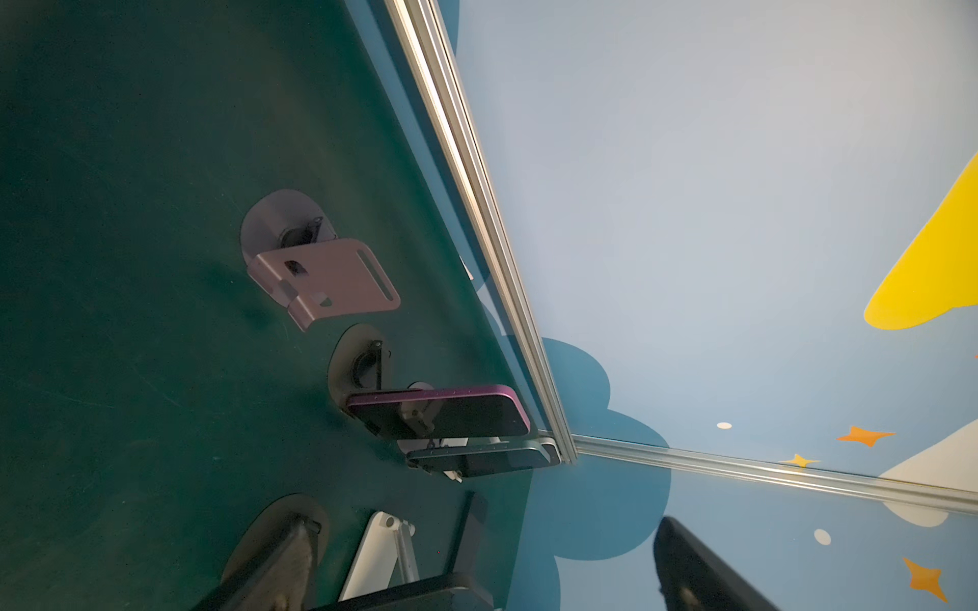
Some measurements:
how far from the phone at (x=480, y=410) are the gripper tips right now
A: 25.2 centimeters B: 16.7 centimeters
B
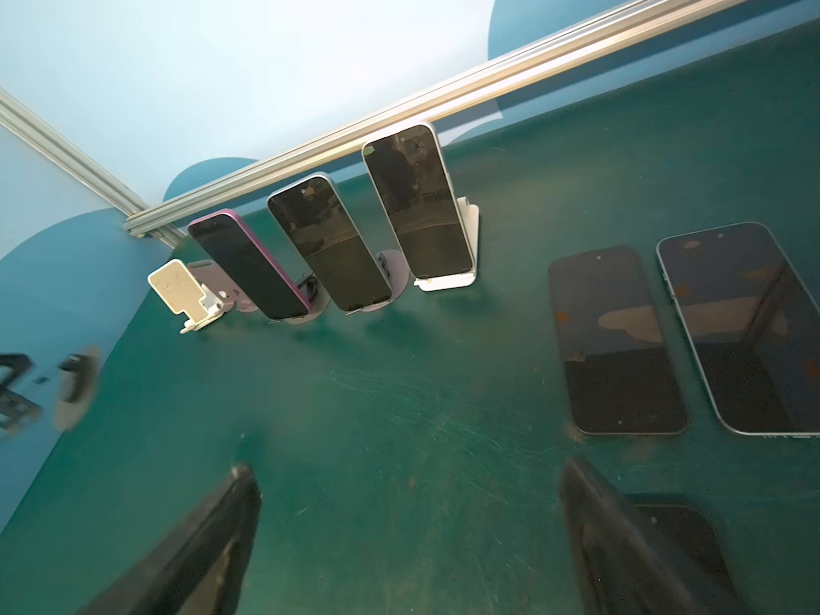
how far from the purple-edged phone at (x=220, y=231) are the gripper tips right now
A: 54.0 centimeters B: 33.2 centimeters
B
